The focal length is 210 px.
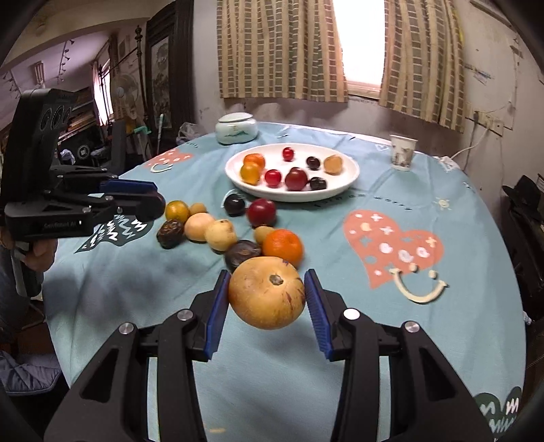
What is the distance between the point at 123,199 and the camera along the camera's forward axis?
5.43 inches

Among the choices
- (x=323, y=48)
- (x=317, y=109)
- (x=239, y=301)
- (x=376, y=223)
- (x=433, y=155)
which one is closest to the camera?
(x=239, y=301)

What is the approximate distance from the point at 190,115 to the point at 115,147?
0.958 metres

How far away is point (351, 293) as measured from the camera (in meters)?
0.195

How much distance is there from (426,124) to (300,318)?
3.825 ft

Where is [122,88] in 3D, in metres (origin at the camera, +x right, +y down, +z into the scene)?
(-1.496, -1.361, 1.401)

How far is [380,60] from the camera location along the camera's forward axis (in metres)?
0.742

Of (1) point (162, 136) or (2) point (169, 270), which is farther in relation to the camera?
(1) point (162, 136)

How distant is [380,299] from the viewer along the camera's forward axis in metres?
0.184

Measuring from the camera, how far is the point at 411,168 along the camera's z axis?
43.5 centimetres

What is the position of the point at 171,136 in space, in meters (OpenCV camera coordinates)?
(-0.841, -0.736, 1.543)

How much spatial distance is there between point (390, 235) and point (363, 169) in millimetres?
232

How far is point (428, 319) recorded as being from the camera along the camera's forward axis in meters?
0.150

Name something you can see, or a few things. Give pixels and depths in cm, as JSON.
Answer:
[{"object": "tan round fruit", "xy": [267, 298], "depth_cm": 9.6}, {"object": "red plum", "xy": [261, 211], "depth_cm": 26.9}]

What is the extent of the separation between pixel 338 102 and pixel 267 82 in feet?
1.541

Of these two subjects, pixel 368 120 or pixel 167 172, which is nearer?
pixel 167 172

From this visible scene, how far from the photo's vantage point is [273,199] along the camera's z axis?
31.3cm

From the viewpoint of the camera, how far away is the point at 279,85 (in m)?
1.011
